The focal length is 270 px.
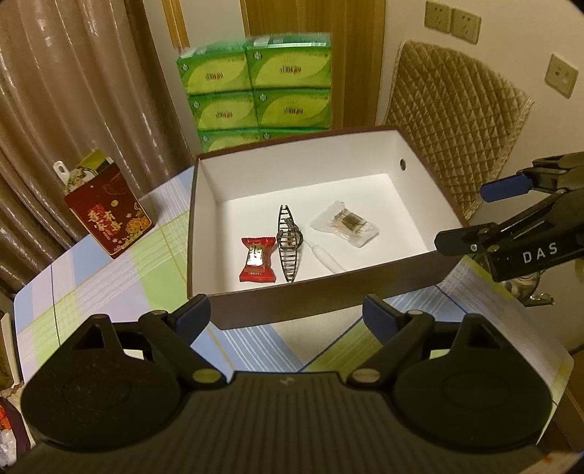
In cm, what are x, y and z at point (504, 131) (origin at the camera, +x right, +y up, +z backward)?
(55.7, 26.3, -50.2)

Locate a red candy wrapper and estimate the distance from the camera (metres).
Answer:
[257, 259], 0.382 metres

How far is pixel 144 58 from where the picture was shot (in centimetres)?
90.7

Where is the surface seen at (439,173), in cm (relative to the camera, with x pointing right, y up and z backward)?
(47.5, 19.0, -74.8)

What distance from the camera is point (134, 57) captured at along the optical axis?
2.836ft

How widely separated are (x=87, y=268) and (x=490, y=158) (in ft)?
3.269

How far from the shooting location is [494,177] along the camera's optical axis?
589mm

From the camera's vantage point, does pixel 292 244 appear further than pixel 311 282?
Yes

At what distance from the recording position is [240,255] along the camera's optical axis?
42.0 cm

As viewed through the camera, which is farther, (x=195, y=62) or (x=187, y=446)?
(x=195, y=62)

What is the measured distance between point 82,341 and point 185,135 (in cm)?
143.4

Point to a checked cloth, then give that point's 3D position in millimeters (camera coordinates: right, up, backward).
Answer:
[109, 284], at (-315, -90, -400)

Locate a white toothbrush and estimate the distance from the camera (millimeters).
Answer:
[327,256], 405 millimeters

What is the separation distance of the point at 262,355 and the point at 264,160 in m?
0.295

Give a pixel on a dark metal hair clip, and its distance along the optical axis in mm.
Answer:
[289,247], 404 mm

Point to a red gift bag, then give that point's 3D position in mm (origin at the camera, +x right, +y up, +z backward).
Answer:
[107,213], at (-290, 33, -367)

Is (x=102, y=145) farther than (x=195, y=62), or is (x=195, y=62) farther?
(x=102, y=145)

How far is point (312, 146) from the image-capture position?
0.422m

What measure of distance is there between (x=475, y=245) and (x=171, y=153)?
4.890 feet

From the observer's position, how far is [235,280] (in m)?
0.395

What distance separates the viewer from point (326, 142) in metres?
0.420

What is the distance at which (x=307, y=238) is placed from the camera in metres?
0.427
